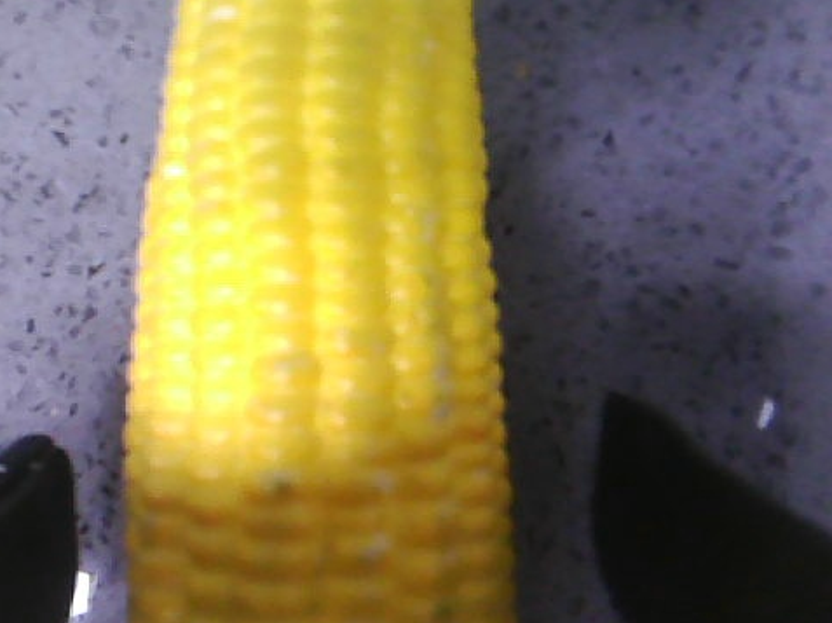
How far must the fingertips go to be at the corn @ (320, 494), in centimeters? 2.5
